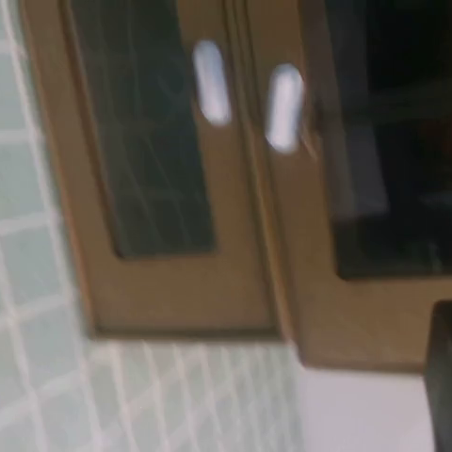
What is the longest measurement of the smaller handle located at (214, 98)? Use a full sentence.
The real-world length of the smaller handle located at (214, 98) comes to approximately 4.4 centimeters.

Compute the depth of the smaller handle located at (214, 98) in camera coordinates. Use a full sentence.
The estimated depth of the smaller handle located at (214, 98) from the camera is 30.1 centimeters.

